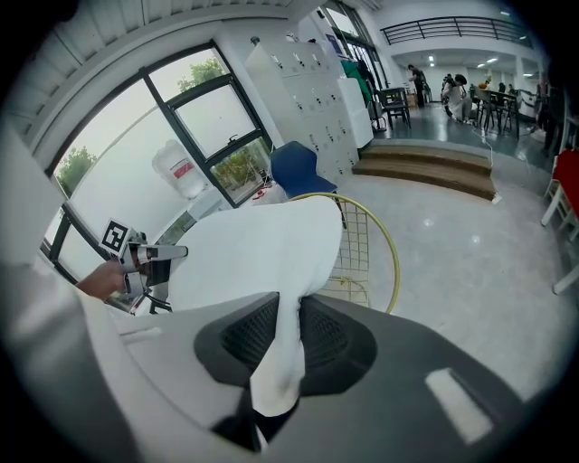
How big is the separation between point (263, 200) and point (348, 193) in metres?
1.016

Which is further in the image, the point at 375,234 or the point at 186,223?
the point at 186,223

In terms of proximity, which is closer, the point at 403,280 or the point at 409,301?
the point at 409,301

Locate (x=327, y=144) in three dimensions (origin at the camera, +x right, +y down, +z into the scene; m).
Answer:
(0.442, -0.957, 1.409)

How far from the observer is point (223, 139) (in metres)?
1.395

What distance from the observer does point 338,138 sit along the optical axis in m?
1.472

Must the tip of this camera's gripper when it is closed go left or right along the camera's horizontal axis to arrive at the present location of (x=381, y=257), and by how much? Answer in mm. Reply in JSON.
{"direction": "right", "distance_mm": 680}

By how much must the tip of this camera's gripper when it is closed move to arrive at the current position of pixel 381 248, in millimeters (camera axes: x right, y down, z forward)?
(710, 110, 823)

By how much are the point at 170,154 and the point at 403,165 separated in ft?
7.689

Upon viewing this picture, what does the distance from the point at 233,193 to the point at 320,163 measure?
1.165 m

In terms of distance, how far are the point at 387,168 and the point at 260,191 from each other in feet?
5.171

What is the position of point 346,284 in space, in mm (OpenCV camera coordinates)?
(395, 402, 877)

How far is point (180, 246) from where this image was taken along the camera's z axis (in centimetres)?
25.0

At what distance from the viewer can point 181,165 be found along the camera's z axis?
815mm

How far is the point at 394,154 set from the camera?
142.6 centimetres

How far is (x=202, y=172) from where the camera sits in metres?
1.366

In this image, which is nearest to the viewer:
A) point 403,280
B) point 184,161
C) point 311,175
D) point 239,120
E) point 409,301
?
point 409,301

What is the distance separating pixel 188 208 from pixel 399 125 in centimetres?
357.2

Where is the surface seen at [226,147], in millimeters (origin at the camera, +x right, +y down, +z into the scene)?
(-758, -956, 1430)

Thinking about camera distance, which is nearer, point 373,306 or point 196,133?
point 373,306

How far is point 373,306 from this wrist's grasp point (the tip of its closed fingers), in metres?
0.897

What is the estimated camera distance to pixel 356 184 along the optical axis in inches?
63.99

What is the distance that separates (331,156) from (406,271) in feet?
4.617

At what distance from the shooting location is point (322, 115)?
4.048 feet

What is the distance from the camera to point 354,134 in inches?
62.81

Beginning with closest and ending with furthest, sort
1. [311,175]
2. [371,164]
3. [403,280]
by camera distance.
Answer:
[403,280] < [311,175] < [371,164]

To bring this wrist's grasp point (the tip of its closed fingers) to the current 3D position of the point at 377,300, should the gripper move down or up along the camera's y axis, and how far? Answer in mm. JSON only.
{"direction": "down", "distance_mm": 405}
